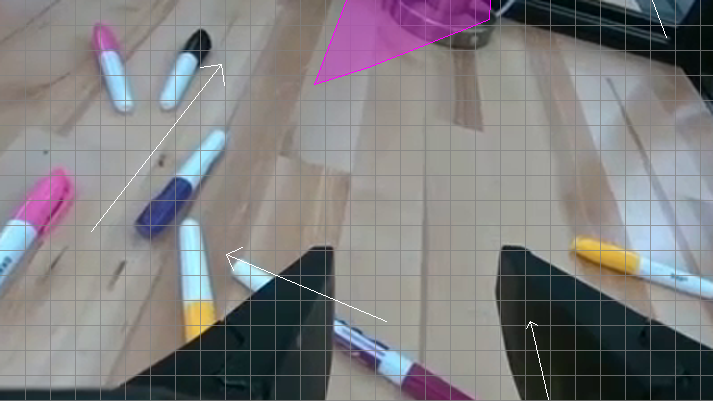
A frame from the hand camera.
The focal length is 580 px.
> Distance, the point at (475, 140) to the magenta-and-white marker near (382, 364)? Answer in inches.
7.9 inches
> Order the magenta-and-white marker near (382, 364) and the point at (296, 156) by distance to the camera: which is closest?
the magenta-and-white marker near (382, 364)
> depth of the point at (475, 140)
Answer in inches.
15.6 inches
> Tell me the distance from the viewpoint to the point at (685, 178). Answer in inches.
16.8 inches
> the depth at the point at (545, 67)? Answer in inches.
20.1 inches
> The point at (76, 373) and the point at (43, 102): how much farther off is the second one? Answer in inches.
4.1 inches
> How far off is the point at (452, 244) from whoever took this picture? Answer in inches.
12.5 inches
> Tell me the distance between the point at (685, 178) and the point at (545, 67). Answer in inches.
6.1 inches
